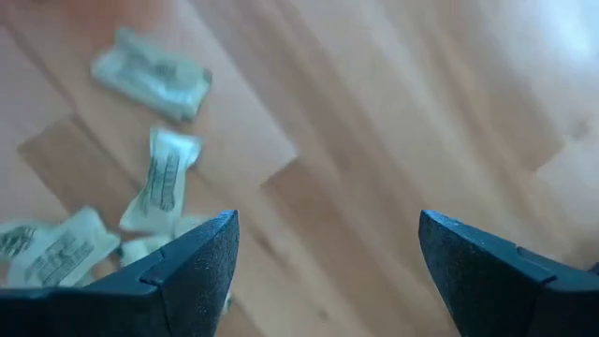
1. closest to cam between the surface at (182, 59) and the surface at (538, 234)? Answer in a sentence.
It looks like the surface at (182, 59) is nearer.
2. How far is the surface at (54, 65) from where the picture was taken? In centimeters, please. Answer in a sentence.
It's roughly 17.7 cm from the lens.
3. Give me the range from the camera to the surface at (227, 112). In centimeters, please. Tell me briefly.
Around 19.2 cm.
